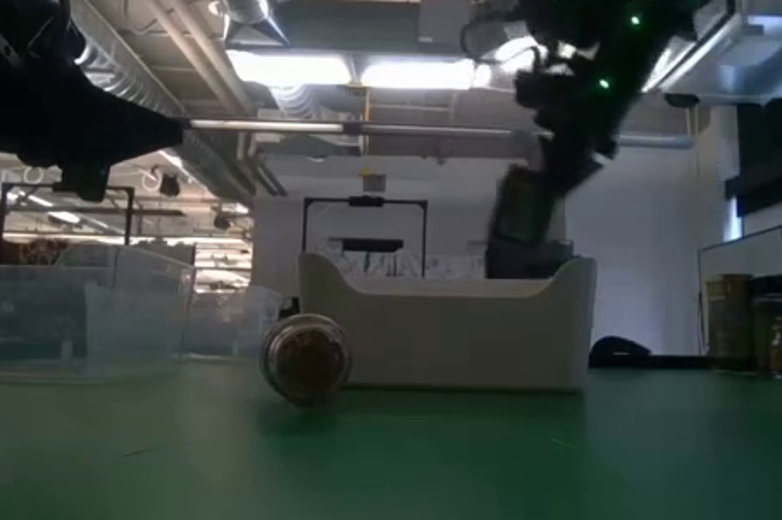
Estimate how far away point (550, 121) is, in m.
0.484
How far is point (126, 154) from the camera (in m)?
0.391
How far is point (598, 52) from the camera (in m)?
0.529
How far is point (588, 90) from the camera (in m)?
0.530
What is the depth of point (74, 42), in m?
0.412
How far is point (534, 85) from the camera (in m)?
0.535
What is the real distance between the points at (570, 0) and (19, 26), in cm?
44.7
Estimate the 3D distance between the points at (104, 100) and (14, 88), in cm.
4.9
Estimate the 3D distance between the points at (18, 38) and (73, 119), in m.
0.063
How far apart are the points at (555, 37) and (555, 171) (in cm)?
13.8
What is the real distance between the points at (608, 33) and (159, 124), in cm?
40.1
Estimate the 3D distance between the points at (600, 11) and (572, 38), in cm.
3.3
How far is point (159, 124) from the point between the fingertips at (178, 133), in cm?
1.4
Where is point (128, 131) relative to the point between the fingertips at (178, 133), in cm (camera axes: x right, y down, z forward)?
-2.5, 0.4, -2.0
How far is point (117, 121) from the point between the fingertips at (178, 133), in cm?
3.8
